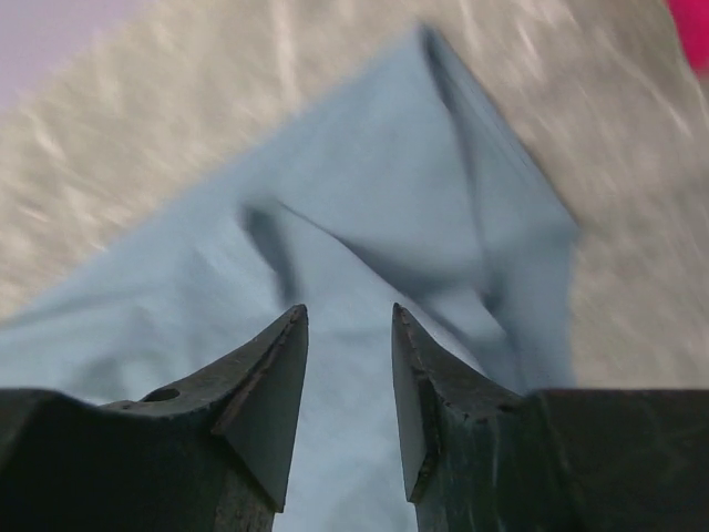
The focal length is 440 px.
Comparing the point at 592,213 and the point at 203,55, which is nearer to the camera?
the point at 592,213

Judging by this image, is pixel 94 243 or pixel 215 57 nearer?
pixel 215 57

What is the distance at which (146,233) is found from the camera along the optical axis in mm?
317

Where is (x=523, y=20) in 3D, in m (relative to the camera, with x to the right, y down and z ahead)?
(0.086, -0.130, 0.231)

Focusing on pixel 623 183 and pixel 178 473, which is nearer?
pixel 178 473

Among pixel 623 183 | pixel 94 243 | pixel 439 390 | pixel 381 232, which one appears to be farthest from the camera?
pixel 94 243

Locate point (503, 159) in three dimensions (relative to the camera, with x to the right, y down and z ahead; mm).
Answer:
(77, -57, 237)

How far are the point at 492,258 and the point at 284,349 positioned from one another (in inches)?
6.37

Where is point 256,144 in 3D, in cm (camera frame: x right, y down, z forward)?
(-7.0, -7.8, 28.5)

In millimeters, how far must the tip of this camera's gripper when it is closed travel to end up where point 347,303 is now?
121

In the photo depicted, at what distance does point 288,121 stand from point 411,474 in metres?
0.236

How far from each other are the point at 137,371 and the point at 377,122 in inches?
9.91

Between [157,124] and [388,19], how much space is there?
0.176m

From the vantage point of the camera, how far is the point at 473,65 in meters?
0.240

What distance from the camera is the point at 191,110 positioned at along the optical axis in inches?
11.80

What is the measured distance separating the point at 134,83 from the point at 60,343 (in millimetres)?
214

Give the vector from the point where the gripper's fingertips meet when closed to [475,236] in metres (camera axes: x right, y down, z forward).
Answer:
(0.068, -0.034, 0.095)

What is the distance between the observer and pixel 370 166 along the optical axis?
26.1 centimetres

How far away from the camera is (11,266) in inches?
14.33

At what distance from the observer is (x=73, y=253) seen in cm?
34.1

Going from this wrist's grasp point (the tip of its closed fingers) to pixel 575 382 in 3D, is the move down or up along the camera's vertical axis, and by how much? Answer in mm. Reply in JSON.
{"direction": "down", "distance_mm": 45}

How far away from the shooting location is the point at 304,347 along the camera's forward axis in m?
0.145

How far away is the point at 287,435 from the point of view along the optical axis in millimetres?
116

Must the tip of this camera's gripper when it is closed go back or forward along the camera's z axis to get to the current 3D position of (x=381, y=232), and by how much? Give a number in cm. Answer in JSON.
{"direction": "forward", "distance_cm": 11.2}

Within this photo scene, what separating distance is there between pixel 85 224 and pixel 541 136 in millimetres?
330

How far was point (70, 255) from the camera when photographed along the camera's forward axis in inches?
13.46

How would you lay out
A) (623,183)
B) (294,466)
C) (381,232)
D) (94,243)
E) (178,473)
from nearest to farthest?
(178,473)
(623,183)
(381,232)
(294,466)
(94,243)
